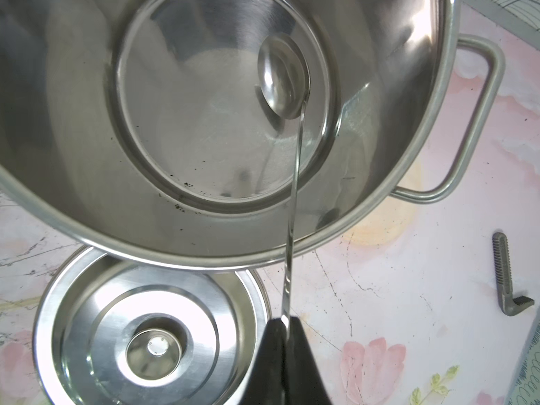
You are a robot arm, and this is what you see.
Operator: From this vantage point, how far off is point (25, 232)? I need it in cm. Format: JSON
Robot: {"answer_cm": 26.9}
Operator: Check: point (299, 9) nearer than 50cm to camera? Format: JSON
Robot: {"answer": true}
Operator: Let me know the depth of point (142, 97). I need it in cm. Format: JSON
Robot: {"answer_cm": 26.3}
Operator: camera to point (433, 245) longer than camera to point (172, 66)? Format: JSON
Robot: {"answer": true}
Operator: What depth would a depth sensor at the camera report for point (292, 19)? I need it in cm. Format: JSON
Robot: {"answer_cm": 26.8}
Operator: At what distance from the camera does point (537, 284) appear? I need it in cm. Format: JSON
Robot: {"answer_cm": 35.7}
